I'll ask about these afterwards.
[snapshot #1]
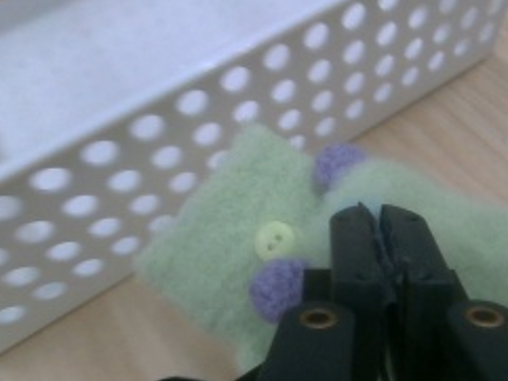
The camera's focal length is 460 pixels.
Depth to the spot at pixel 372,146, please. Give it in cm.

20.6 cm

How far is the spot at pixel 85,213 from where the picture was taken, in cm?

15.3 cm

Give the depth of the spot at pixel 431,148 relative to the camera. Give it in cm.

19.8 cm

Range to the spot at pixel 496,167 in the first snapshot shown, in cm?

18.6 cm

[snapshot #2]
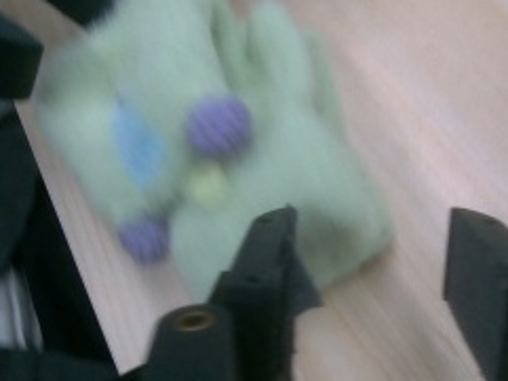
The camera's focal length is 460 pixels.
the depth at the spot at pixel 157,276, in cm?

16.8 cm

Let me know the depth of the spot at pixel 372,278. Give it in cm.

14.3 cm

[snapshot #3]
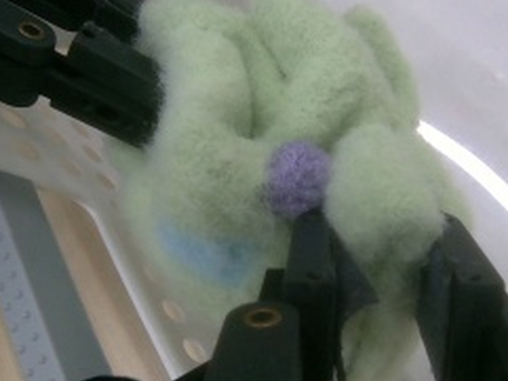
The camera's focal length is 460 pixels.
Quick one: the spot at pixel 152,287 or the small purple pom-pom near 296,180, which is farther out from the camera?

the spot at pixel 152,287

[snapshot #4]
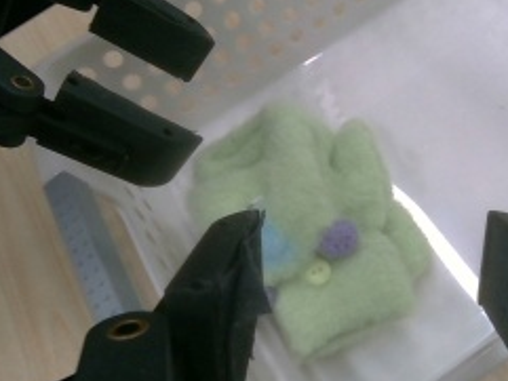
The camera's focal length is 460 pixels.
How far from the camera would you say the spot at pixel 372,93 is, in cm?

26.3 cm

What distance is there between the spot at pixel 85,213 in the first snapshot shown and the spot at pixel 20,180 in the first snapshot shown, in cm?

2.6 cm

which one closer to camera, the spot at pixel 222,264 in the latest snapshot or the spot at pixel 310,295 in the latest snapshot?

the spot at pixel 222,264 in the latest snapshot

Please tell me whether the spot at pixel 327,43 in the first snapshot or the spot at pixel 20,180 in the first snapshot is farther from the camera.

the spot at pixel 327,43 in the first snapshot

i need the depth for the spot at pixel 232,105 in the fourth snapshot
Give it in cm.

29.1 cm

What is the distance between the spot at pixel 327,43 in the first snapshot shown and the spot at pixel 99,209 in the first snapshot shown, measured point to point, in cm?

9.1 cm

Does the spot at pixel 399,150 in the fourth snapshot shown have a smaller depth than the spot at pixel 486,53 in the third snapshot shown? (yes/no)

no

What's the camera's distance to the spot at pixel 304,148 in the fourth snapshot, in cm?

19.1 cm

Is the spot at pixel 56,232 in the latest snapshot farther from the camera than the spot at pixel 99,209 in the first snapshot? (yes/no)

yes

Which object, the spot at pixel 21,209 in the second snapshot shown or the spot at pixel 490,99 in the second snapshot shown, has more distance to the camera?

the spot at pixel 21,209 in the second snapshot shown

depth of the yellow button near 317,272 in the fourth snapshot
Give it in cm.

18.7 cm

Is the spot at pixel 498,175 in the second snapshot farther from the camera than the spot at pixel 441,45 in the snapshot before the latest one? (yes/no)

no

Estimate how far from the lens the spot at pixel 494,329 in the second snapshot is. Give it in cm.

6.7 cm

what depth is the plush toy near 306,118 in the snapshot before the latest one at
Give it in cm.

8.8 cm

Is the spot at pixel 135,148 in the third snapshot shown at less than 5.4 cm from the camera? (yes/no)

no

